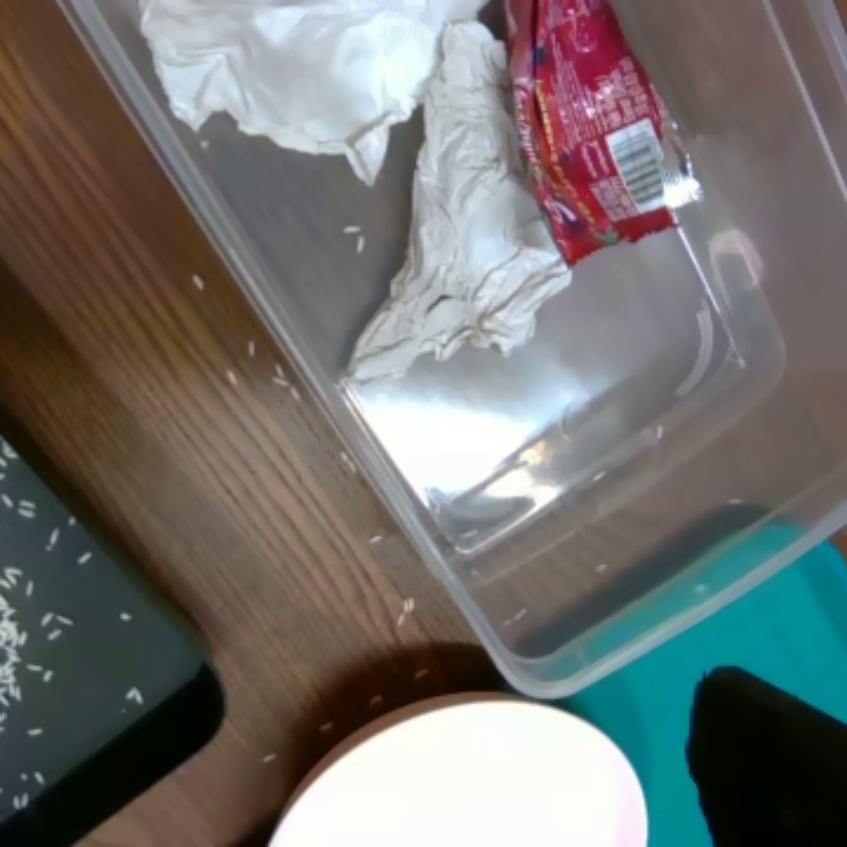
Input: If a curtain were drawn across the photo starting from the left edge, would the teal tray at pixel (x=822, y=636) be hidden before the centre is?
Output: No
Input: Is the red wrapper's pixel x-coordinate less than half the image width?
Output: No
